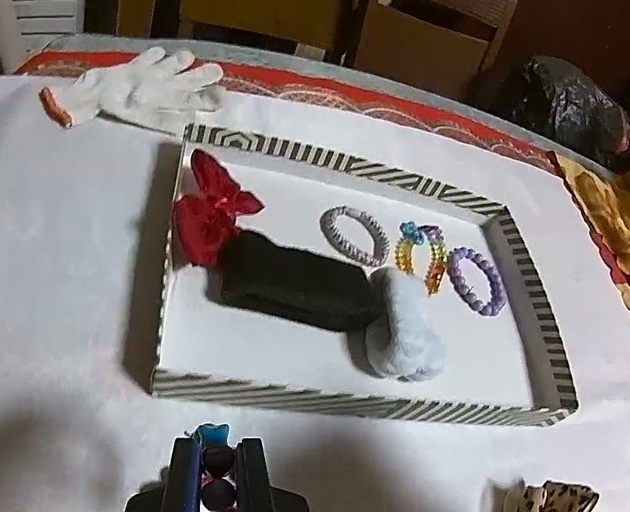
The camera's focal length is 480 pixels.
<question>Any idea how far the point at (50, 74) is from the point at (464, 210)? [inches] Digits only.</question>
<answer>17.9</answer>
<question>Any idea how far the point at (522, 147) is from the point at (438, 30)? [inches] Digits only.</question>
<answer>16.0</answer>
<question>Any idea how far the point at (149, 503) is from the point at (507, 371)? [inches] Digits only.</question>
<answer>14.2</answer>
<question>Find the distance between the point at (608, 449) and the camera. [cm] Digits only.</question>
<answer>38.0</answer>
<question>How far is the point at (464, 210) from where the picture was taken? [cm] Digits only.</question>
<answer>47.7</answer>
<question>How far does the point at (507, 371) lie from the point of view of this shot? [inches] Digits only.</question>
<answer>14.9</answer>
